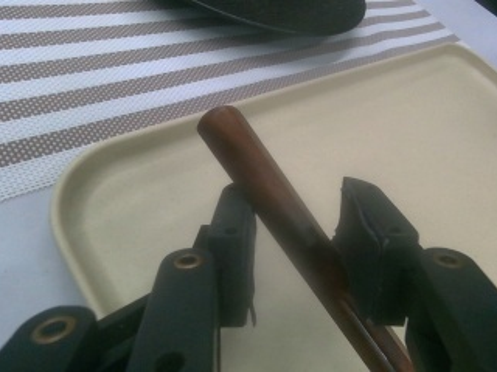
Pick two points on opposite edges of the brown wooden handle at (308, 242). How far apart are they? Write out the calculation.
Physical span ≈ 1.1 cm
Edges: (289, 256), (324, 232)
Span in pixels = √((324 − 289)² + (256 − 232)²) = 42 px
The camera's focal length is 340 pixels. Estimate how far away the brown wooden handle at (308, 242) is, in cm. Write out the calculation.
Depth = focal length × physical span / span in pixels = 340 × 1.1 / 42 = 8.9 cm
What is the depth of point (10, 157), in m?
0.133
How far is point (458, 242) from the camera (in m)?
0.187
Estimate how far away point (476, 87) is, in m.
0.308
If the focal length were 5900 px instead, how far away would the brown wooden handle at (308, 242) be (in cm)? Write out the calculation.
Depth = focal length × physical span / span in pixels = 5900 × 1.1 / 42 = 154.5 cm
